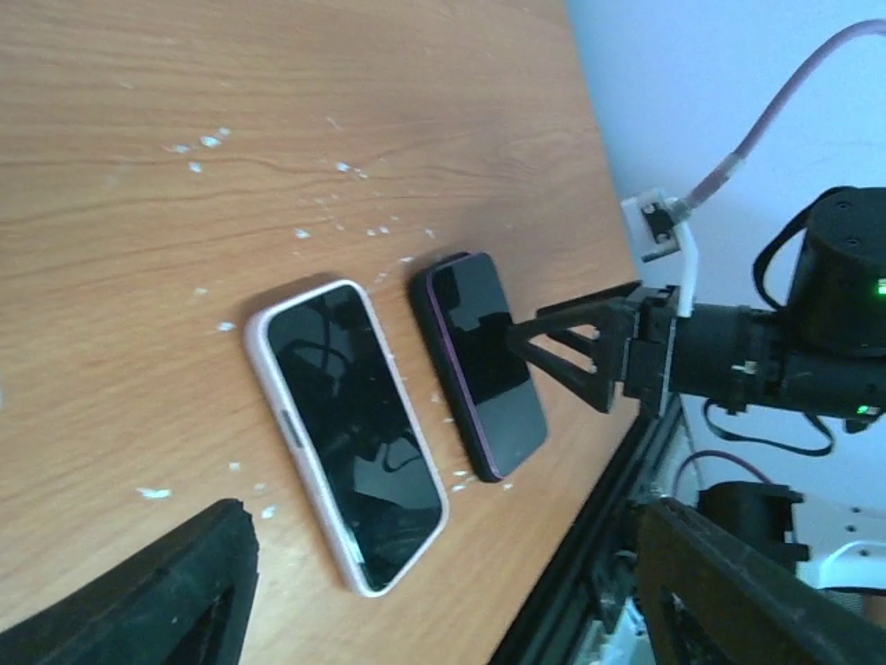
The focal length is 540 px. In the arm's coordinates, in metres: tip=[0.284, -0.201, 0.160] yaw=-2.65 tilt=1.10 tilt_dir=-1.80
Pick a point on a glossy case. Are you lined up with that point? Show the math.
Glossy case: pixel (259, 352)
Going straight down, the gripper lands at: (97, 517)
Gap right in the image: about 0.050 m
Gap up in the image: about 0.068 m
Image right, in the arm's axes = (cos(yaw), sin(yaw)) = (cos(-2.65), sin(-2.65)) = (-0.882, -0.472)
Image up, in the arm's axes = (-sin(yaw), cos(yaw)) = (0.472, -0.882)
Move = gap right * image right + gap up * image up = 0.050 * (-0.882, -0.472) + 0.068 * (0.472, -0.882) = (-0.012, -0.084) m
New position = tip + move = (0.284, -0.201) + (-0.012, -0.084) = (0.272, -0.285) m
Length of the move = sqrt((-0.012)^2 + (-0.084)^2) = 0.085 m
Lined up (within 0.02 m)? 0.085 >= 0.02, so no
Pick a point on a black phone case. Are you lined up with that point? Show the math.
Black phone case: pixel (420, 301)
Going straight down, the gripper lands at: (97, 517)
Gap right in the image: about 0.158 m
Gap up in the image: about 0.124 m
Image right, in the arm's axes = (cos(yaw), sin(yaw)) = (cos(-2.65), sin(-2.65)) = (-0.882, -0.472)
Image up, in the arm's axes = (-sin(yaw), cos(yaw)) = (0.472, -0.882)
Move = gap right * image right + gap up * image up = 0.158 * (-0.882, -0.472) + 0.124 * (0.472, -0.882) = (-0.081, -0.184) m
New position = tip + move = (0.284, -0.201) + (-0.081, -0.184) = (0.203, -0.385) m
Length of the move = sqrt((-0.081)^2 + (-0.184)^2) = 0.201 m
Lined up (within 0.02 m)? 0.201 >= 0.02, so no
